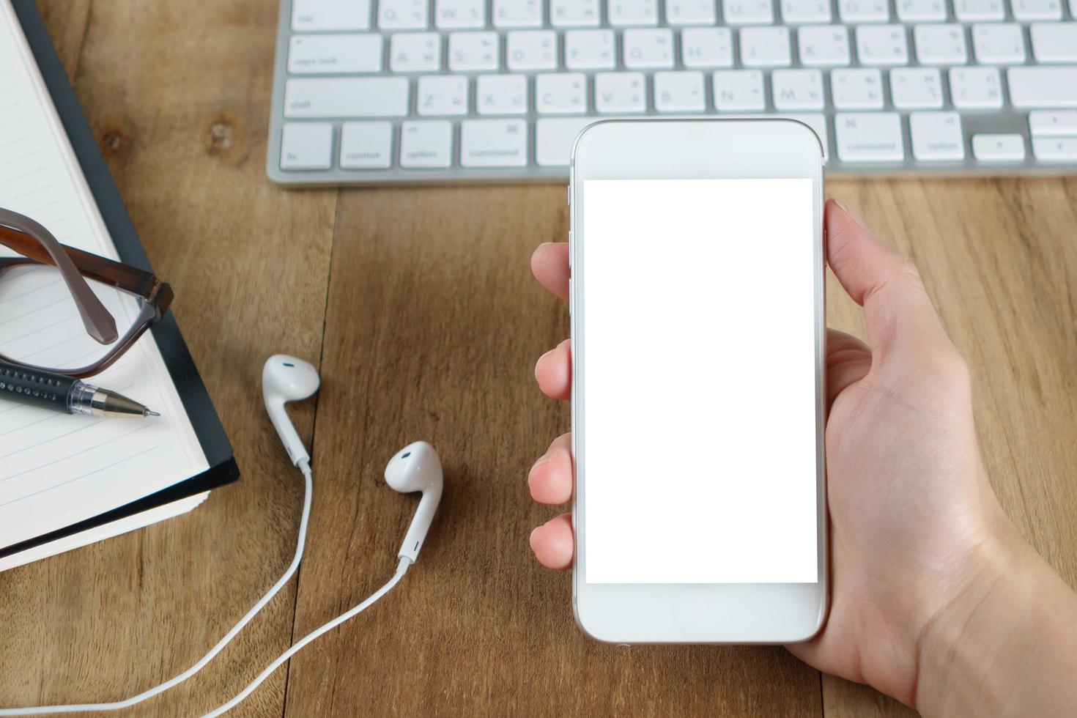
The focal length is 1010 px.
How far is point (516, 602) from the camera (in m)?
0.289
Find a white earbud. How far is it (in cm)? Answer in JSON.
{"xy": [414, 479], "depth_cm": 28.4}
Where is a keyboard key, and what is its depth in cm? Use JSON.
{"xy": [346, 97], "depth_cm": 32.9}
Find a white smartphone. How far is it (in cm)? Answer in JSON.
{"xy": [698, 381], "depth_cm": 27.6}
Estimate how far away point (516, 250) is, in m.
0.324
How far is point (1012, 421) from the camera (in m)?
0.304
